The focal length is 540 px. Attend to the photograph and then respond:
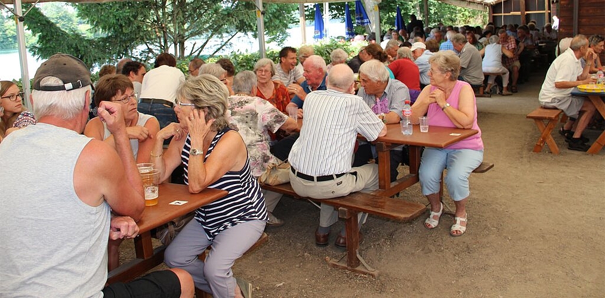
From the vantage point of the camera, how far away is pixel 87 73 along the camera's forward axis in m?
1.97

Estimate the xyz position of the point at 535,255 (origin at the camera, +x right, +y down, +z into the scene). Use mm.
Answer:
(1507, 689, 3518)

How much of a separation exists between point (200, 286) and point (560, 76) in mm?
4855

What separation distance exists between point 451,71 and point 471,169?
72cm

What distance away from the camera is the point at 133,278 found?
9.32 feet

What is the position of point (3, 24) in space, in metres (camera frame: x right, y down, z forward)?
(-5.62, -2.35, 10.23)

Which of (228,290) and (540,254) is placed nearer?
(228,290)

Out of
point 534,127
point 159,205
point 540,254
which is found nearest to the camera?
point 159,205

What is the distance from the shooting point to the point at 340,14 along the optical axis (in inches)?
771

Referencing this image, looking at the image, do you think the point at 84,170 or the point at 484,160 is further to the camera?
the point at 484,160

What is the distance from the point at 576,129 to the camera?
6086 mm

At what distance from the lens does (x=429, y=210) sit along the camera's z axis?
4445 mm

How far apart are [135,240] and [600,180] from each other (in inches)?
162

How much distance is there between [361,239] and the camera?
152 inches

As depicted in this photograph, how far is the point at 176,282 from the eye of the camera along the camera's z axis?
2.25m

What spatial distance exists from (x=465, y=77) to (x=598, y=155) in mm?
3275

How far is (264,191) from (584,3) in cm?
732

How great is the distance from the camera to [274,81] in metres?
5.41

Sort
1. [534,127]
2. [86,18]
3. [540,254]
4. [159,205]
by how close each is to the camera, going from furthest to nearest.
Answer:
[86,18], [534,127], [540,254], [159,205]

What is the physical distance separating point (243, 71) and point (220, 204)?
186 centimetres

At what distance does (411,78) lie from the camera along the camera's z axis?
607cm

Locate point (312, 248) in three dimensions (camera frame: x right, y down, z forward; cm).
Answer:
(7, 72, 390)

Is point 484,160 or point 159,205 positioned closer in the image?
point 159,205
